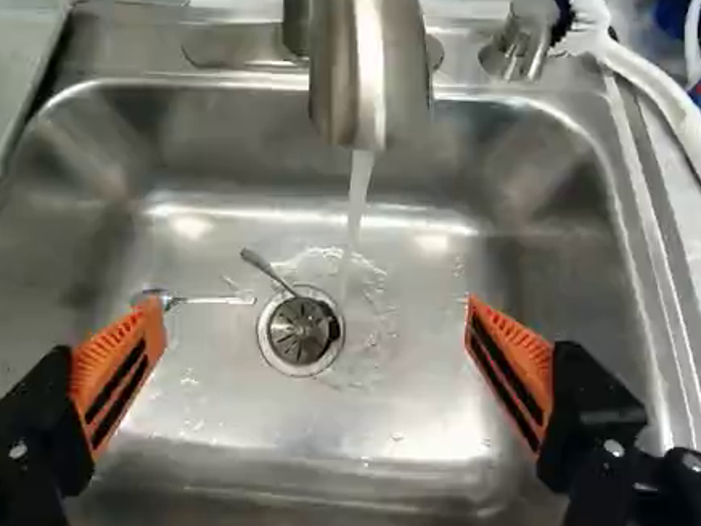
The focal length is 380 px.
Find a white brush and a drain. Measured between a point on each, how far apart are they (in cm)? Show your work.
White brush: pixel (589, 36), depth ≈ 35.0 cm
Drain: pixel (299, 327), depth ≈ 49.9 cm
Difference across the image ≈ 41.2 cm
Depth difference = 49.9 − 35.0 = 14.9 cm
Straight-line distance = √(difference across the image² + depth difference²) = √(41.2² + 14.9²) = 43.8 cm
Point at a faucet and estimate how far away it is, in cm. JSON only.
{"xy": [352, 16], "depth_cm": 13.9}
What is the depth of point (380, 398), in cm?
46.2
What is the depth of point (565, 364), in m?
0.122
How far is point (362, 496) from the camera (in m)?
0.416
